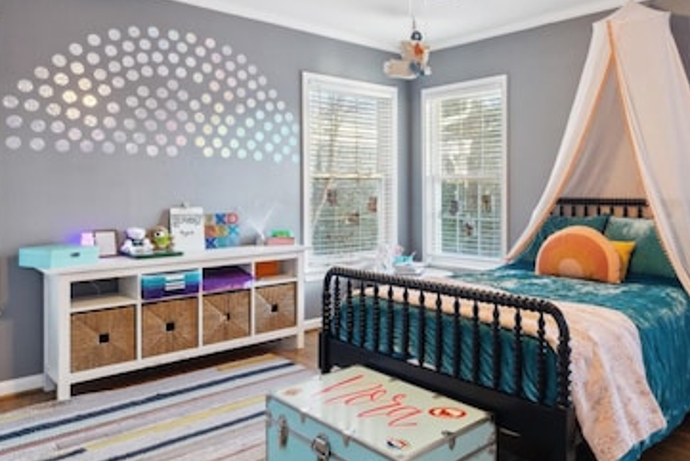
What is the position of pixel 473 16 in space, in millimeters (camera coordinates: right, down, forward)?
(1033, -1722, 4358)

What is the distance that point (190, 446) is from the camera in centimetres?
306

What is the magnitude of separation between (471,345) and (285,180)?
9.11 ft

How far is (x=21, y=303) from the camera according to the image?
3923 mm

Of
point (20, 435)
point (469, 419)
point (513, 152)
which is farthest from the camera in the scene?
point (513, 152)

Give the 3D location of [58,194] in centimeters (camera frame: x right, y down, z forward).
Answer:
(-176, -25, 398)

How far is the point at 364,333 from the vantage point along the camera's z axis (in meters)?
3.03

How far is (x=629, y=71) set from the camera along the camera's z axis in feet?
10.4

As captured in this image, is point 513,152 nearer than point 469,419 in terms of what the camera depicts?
No

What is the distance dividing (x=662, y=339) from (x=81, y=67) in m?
3.81

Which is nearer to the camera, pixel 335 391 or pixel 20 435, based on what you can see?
pixel 335 391

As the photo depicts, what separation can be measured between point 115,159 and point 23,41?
34.0 inches

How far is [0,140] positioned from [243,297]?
1736 mm

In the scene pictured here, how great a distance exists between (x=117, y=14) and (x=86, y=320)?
199 centimetres

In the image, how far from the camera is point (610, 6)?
3779mm

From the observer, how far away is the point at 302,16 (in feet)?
15.2

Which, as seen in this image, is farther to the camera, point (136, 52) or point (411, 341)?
point (136, 52)

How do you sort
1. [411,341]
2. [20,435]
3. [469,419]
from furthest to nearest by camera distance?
[20,435] > [411,341] > [469,419]

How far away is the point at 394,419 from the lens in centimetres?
223

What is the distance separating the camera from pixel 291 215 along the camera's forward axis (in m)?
4.94

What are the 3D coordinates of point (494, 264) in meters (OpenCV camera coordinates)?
(1.32, 0.30, 4.89)

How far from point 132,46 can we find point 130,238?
129 centimetres

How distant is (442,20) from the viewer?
4510 millimetres
